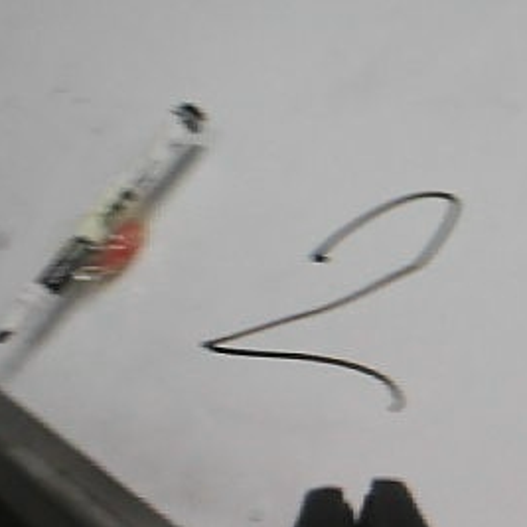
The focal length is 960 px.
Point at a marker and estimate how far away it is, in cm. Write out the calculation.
Pixel: (103, 243)
Opposite edges: (85, 216), (131, 255)
Size in pixels = sqrt((131 - 85)^2 + (255 - 216)^2) = 60 px
Actual size ≈ 2.7 cm
Distance from the camera = focal length * actual size / size in pixels = 960 * 2.7 / 60 = 43.2 cm
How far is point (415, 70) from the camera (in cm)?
43.5
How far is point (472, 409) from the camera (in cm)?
34.0
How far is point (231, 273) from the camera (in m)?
0.420
